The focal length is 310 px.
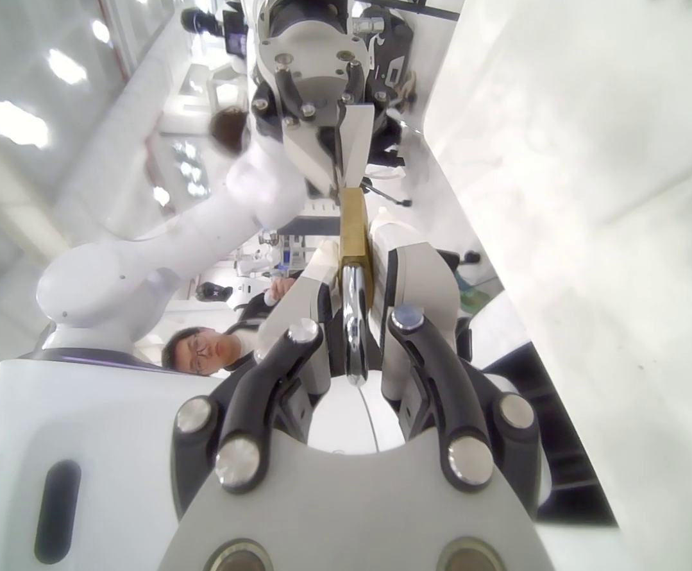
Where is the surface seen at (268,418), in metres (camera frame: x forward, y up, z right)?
(0.069, -0.028, -0.016)

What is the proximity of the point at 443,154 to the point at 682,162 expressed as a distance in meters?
0.30

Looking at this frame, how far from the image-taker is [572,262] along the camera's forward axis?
0.24m

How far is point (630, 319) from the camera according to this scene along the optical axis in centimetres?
19.7

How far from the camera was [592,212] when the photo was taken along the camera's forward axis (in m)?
0.21

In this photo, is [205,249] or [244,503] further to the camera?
[205,249]

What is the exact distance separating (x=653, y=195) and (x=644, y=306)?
0.07 metres

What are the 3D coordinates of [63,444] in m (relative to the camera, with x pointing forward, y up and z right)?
(0.250, -0.126, -0.224)

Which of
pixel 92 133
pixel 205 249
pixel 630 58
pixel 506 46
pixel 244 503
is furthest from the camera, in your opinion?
pixel 92 133

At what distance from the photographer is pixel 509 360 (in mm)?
664

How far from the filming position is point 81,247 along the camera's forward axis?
1.296 ft

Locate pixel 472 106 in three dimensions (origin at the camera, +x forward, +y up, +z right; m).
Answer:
(0.346, 0.221, 0.156)

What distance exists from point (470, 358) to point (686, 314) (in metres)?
0.68

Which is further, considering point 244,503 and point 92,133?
point 92,133

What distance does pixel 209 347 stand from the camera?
112.1 centimetres

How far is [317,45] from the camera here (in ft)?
0.59

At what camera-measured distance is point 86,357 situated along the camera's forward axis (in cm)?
33.3

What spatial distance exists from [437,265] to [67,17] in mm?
5082

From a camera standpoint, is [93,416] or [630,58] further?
[93,416]

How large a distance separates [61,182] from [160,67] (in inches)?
80.29

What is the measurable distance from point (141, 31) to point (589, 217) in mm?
5823

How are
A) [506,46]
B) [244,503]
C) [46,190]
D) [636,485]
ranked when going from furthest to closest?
[46,190] > [506,46] > [636,485] > [244,503]

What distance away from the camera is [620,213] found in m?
0.19
